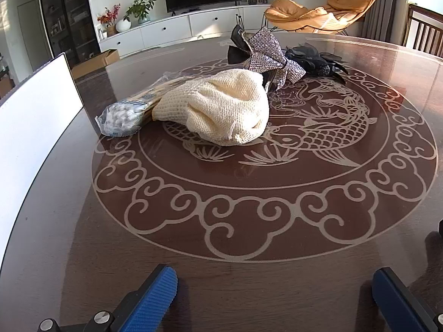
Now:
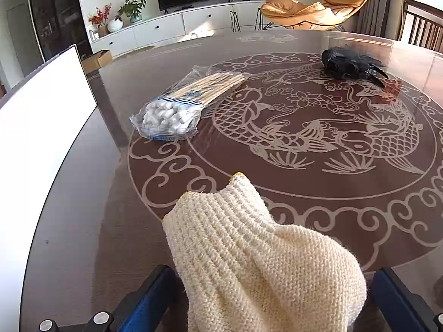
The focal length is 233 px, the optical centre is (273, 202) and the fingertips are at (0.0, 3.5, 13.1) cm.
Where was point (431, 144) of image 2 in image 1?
[381, 138]
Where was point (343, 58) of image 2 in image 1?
[301, 56]
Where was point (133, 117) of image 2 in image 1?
[97, 118]
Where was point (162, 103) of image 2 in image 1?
[118, 105]
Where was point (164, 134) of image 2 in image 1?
[117, 131]
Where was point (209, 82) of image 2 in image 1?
[167, 85]
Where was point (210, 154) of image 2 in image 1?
[149, 149]
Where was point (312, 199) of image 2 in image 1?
[219, 188]
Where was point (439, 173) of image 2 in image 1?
[381, 166]
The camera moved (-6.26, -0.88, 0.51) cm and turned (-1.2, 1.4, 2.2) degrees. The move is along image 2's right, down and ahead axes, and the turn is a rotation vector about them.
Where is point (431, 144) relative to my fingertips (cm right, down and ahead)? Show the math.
Match in image 1: (381, 138)
Lens distortion: too large to triangulate
Depth ≈ 18.0 cm
Right of the camera ≈ 15.0 cm
Down from the camera ≈ -5.5 cm
Offset = (right, down, depth) - fingertips = (15.0, -5.5, 18.0) - (0.0, 3.5, 13.1) = (15.0, -9.0, 4.9) cm
Would closing now pinch that exact spot? no
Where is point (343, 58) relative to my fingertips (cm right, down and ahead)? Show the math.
Match in image 1: (301, 56)
Lens distortion: too large to triangulate
Depth ≈ 22.5 cm
Right of the camera ≈ 8.2 cm
Down from the camera ≈ -16.7 cm
Offset = (right, down, depth) - fingertips = (8.2, -16.7, 22.5) - (0.0, 3.5, 13.1) = (8.2, -20.2, 9.4) cm
Would closing now pinch that exact spot? no
